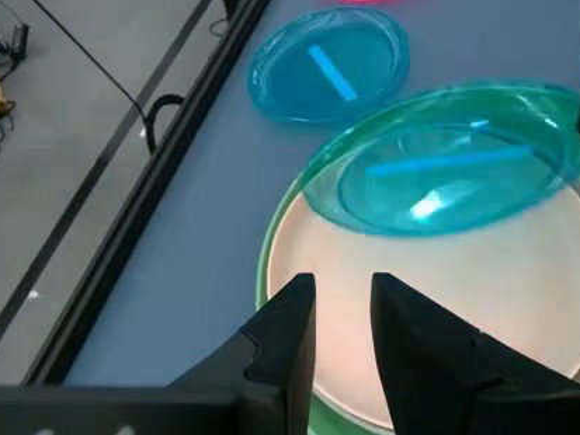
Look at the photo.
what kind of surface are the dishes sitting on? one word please table
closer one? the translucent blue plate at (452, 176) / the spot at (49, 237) It looks like the translucent blue plate at (452, 176) is nearer.
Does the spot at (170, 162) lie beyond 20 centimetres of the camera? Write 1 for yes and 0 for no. 1
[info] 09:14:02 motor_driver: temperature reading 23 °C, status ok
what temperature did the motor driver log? the motor driver logged a temperature of 23 °c.
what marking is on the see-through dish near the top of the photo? a light blue stripe
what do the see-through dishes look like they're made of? they look like they're made of clear, tinted plastic.
